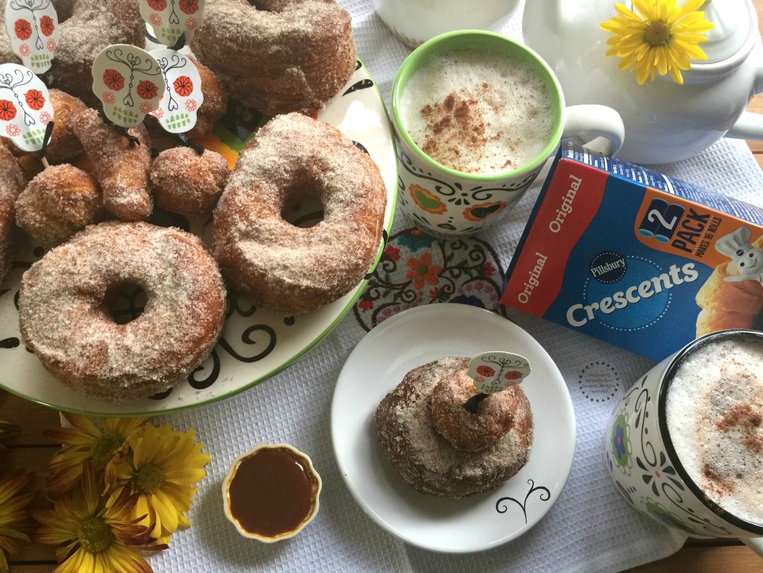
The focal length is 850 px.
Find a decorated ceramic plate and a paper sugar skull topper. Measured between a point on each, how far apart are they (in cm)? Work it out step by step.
Decorated ceramic plate: pixel (432, 510), depth ≈ 50.3 cm
Paper sugar skull topper: pixel (178, 91), depth ≈ 46.5 cm
Gap across the image ≈ 27.9 cm
Depth gap = 50.3 - 46.5 = 3.8 cm
Straight-line distance = √(gap across the image² + depth gap²) = √(27.9² + 3.8²) = 28.2 cm
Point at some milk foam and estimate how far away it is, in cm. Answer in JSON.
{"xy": [478, 111], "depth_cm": 49.6}
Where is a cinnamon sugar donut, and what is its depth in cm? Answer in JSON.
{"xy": [137, 341], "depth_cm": 43.5}
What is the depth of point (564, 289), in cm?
52.9
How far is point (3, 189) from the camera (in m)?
0.464
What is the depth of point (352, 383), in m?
0.523
